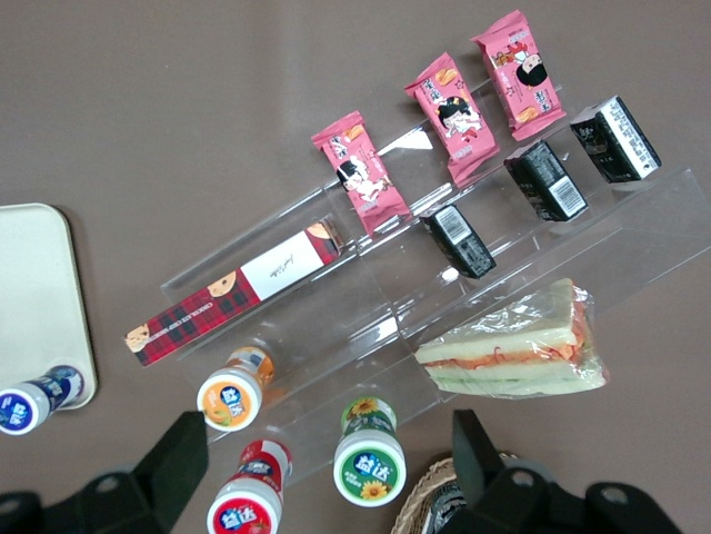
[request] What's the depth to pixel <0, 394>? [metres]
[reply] 0.479 metres
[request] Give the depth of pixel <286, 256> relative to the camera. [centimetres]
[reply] 42.3 centimetres
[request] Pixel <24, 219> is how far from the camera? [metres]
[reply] 0.533 metres
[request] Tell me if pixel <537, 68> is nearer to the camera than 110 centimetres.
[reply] yes
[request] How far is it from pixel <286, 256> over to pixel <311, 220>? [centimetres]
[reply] 11.5 centimetres
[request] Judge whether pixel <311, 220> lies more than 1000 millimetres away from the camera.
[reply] no
